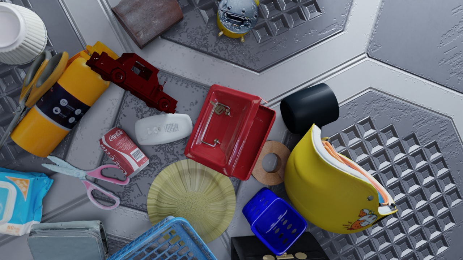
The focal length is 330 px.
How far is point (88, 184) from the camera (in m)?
0.648
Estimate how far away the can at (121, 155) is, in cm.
64.8
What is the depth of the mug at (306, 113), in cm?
69.7
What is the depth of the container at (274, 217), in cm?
66.2
